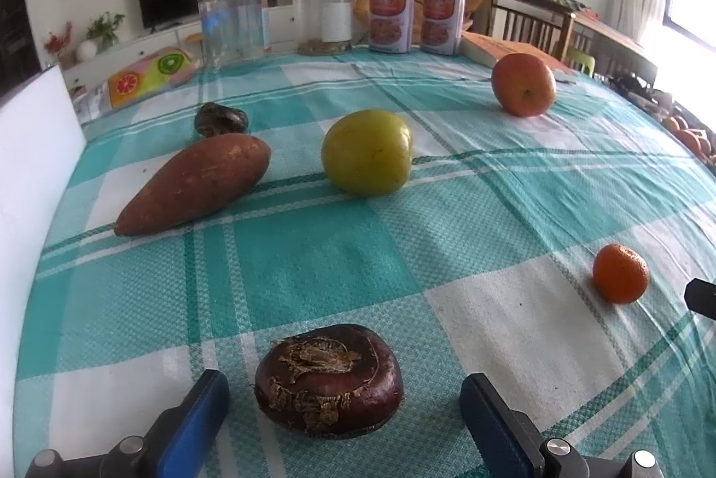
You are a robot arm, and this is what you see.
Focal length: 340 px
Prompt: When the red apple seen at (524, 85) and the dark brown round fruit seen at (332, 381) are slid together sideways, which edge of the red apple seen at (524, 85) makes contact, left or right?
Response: left

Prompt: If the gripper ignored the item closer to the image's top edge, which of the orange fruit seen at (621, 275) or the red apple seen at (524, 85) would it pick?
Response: the orange fruit

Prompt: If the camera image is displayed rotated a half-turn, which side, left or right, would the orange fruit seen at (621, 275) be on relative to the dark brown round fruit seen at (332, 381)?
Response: left

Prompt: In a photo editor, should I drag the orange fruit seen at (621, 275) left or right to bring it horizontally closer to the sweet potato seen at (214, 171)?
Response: left

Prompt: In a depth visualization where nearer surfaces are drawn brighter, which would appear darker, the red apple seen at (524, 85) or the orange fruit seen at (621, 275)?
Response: the red apple

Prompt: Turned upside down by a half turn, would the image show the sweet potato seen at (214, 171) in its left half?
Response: no

